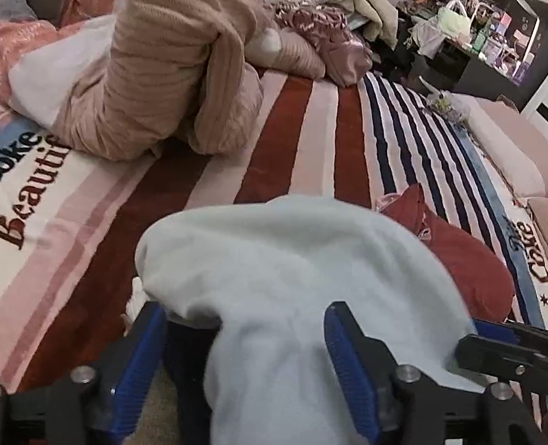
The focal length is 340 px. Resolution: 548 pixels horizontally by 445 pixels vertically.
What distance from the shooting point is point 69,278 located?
0.987 ft

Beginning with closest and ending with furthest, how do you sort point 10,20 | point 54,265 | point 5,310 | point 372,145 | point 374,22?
point 5,310
point 54,265
point 10,20
point 372,145
point 374,22

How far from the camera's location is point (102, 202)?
0.383 m

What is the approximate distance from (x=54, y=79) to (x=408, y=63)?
204.6 cm

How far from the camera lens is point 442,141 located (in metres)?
1.004

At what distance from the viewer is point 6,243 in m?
0.291

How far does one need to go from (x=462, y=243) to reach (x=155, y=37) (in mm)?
518

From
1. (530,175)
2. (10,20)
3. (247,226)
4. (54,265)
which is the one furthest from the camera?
(530,175)

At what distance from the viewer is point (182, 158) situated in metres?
0.480

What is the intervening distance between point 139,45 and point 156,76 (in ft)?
0.162

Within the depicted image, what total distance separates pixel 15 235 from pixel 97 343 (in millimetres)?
167

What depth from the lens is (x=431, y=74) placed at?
1699mm

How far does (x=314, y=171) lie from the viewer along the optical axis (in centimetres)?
57.5

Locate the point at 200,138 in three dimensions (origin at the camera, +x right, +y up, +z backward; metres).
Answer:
(-0.106, 0.123, -0.472)

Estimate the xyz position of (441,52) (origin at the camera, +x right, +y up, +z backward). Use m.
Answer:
(1.017, 1.003, -1.643)

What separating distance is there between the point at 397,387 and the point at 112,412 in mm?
69

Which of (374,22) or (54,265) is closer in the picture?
(54,265)

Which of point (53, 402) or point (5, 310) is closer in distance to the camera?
point (53, 402)

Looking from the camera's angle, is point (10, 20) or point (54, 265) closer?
point (54, 265)

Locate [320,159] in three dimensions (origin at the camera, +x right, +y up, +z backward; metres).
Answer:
(0.086, 0.115, -0.611)

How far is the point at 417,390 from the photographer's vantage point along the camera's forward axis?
2.78 inches

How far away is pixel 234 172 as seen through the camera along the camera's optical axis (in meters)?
0.491

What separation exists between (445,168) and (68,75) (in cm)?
92.3
